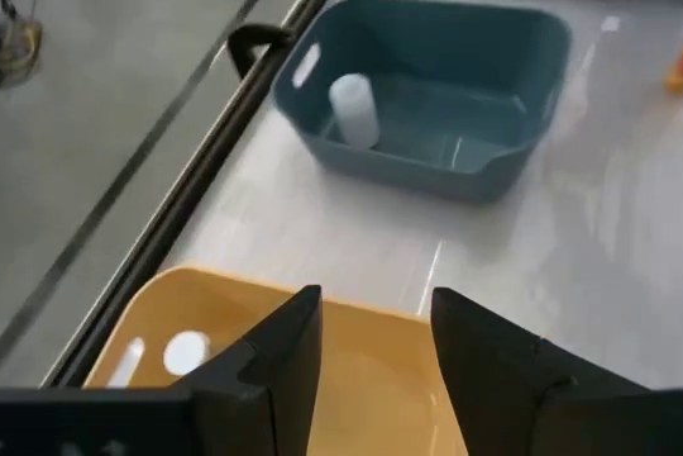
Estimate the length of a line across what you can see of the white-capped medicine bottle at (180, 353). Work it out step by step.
Actual span ≈ 2.8 cm
Edge pixels: (163, 353), (209, 353)
Span in pixels = 209 − 163 = 46 px
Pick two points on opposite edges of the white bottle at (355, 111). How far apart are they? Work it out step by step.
Actual span ≈ 3.4 cm
Edge pixels: (334, 115), (374, 108)
Span in pixels = √((374 − 334)² + (115 − 108)²) = 41 px
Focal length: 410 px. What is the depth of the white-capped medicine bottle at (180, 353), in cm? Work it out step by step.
Distance from the camera = focal length × actual span ÷ span in pixels = 410 × 2.8 ÷ 46 = 25.0 cm
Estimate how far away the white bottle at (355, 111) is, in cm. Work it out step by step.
Distance from the camera = focal length × actual span ÷ span in pixels = 410 × 3.4 ÷ 41 = 34.0 cm
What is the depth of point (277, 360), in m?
0.066
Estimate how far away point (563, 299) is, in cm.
28.0
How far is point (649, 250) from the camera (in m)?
0.285
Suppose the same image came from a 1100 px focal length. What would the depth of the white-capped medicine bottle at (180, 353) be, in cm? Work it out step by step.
Distance from the camera = focal length × actual span ÷ span in pixels = 1100 × 2.8 ÷ 46 = 67.0 cm
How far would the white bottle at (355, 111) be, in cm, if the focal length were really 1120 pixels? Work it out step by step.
Distance from the camera = focal length × actual span ÷ span in pixels = 1120 × 3.4 ÷ 41 = 92.9 cm
